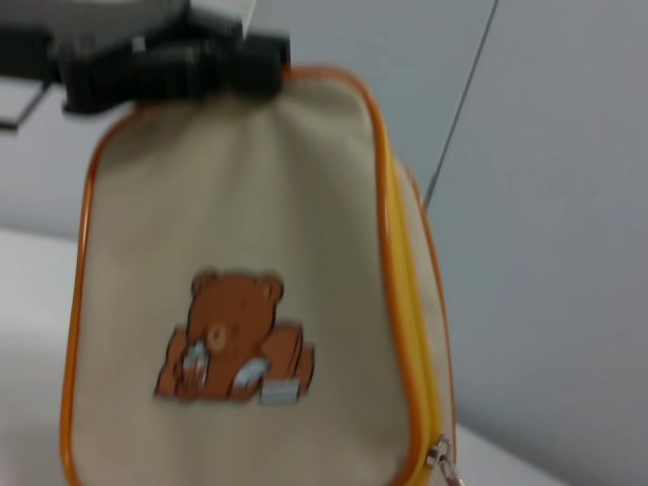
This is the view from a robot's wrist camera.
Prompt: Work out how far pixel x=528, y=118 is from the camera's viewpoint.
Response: It's 22.6 inches away.

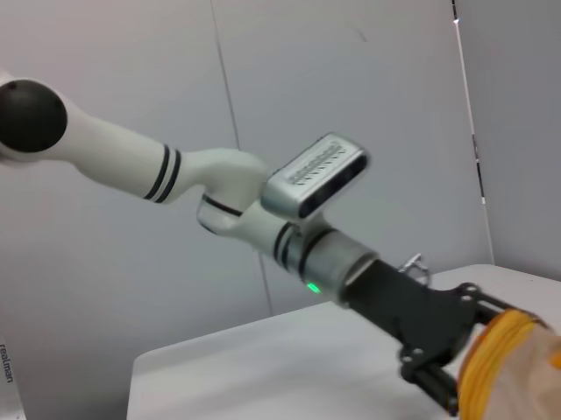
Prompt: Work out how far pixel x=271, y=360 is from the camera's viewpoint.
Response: It's 27.7 inches away.

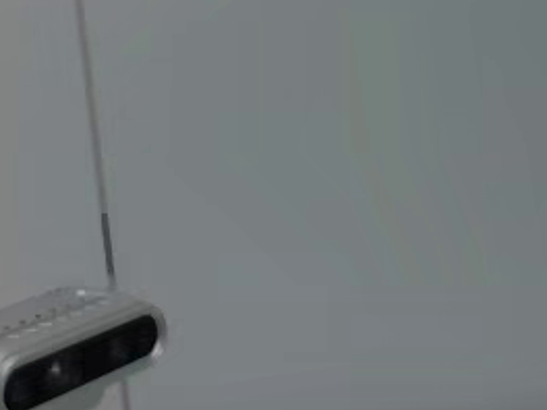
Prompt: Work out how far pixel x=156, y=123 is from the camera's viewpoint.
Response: It's 35.3 inches away.

